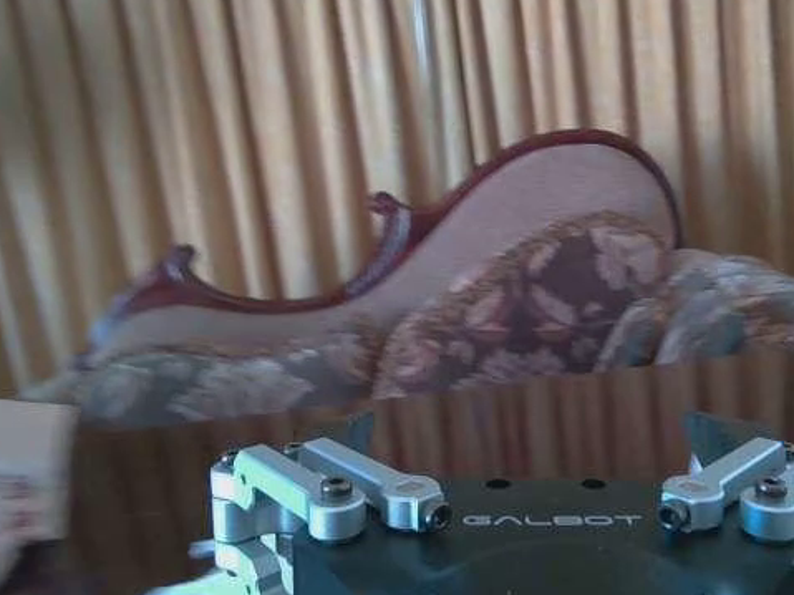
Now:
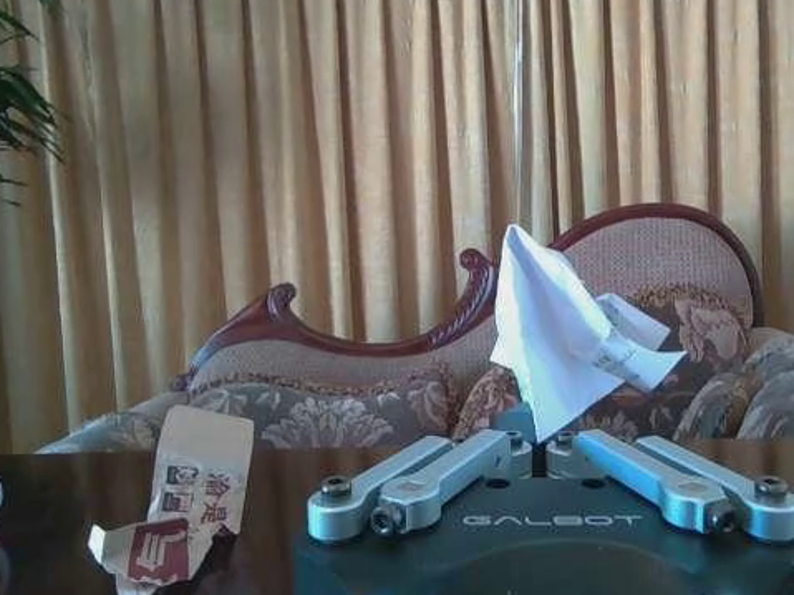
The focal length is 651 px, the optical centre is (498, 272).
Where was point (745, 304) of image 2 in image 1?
[665, 226]
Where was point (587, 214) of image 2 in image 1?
[504, 145]
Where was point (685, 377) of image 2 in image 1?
[606, 305]
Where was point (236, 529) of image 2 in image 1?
[59, 534]
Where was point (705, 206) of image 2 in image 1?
[622, 129]
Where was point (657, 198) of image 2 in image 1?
[573, 123]
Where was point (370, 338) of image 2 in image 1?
[288, 296]
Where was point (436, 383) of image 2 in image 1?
[355, 335]
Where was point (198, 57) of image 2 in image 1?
[58, 0]
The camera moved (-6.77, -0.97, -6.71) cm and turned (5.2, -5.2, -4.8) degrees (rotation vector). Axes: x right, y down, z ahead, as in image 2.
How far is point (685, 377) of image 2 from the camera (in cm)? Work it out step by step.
Same point in image 1: (606, 305)
Lens distortion: small
With the camera's turn undone = (606, 305) rotated by (-5.2, 5.2, 4.8) degrees = (663, 378)
Parallax in x = 663 − 685 = -22 px
Pixels from centre = 663 − 498 = 165 px
Depth = (focal length × move right − pixels from centre × move ahead) / parallax = (651 × (-6.77) − 165 × (-6.71)) / (-22) = (-4407.27 − (-1107.15)) / (-22) = -3300.12 / (-22) = 150.0 cm
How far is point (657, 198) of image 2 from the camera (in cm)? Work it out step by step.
Same point in image 1: (573, 123)
Lens distortion: small
With the camera's turn undone = (573, 123) rotated by (-5.2, 5.2, 4.8) degrees = (642, 191)
Parallax in x = 642 − 657 = -15 px
Pixels from centre = 642 − 498 = 144 px
Depth = (focal length × move right − pixels from centre × move ahead) / parallax = (651 × (-6.77) − 144 × (-6.71)) / (-15) = (-4407.27 − (-966.24)) / (-15) = -3441.03 / (-15) = 229.4 cm
